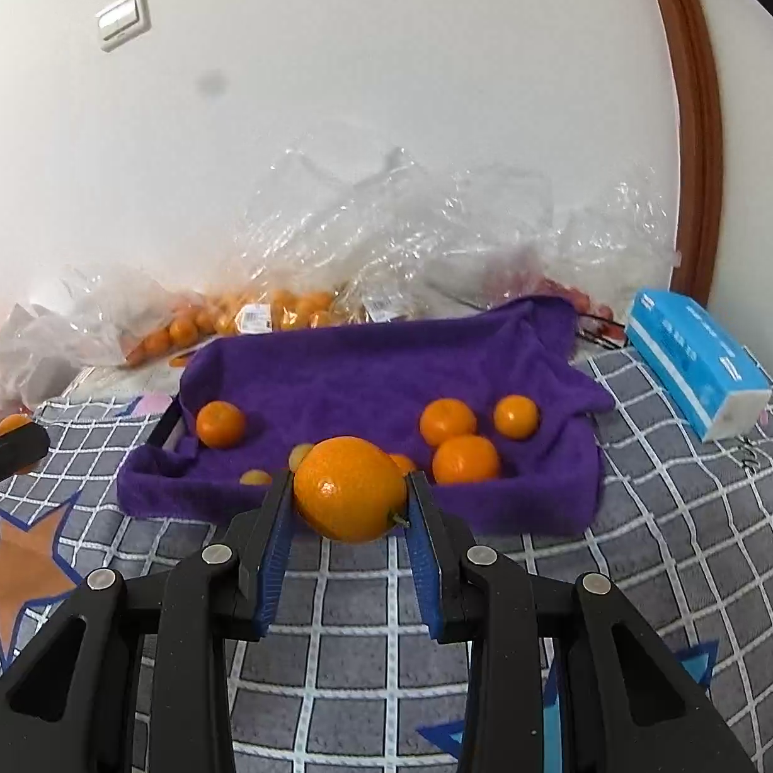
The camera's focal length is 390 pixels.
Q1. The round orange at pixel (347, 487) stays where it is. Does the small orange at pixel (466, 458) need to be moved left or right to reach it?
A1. Left.

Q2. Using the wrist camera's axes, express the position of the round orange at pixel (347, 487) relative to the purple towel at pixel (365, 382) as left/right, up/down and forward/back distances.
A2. 0.6 inches to the left / 1.1 inches down / 10.1 inches back.

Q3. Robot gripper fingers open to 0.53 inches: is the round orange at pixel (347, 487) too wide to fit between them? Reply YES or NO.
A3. YES.

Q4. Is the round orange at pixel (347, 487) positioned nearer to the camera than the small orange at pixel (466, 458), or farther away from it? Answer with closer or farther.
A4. Closer.

